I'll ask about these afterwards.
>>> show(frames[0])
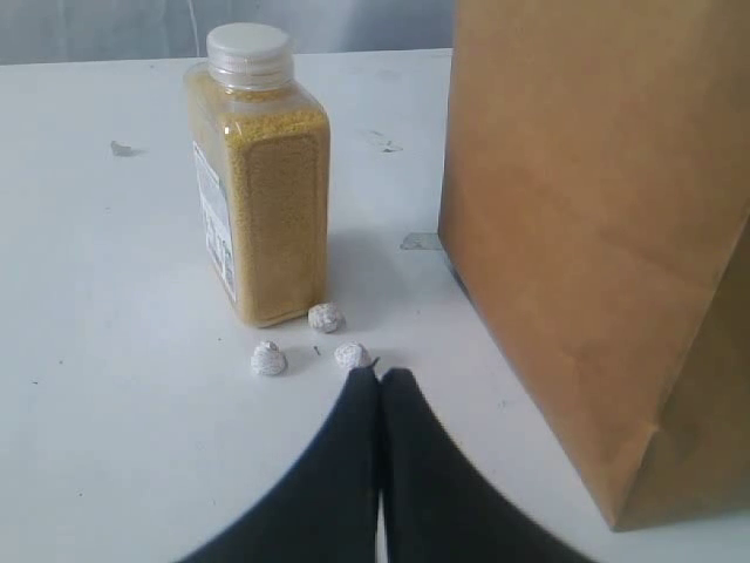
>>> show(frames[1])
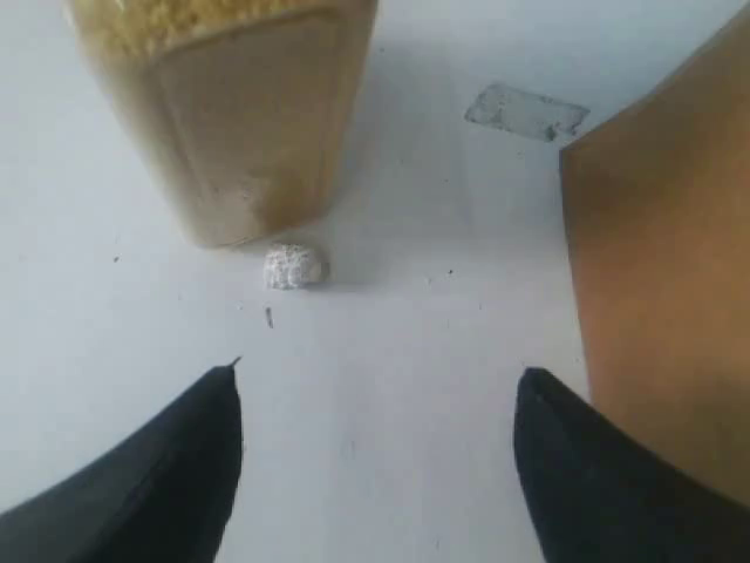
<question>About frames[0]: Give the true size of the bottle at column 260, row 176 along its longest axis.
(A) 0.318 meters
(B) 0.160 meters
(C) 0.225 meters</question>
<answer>B</answer>
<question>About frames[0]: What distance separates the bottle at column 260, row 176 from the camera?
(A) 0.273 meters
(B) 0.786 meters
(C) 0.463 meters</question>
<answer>A</answer>
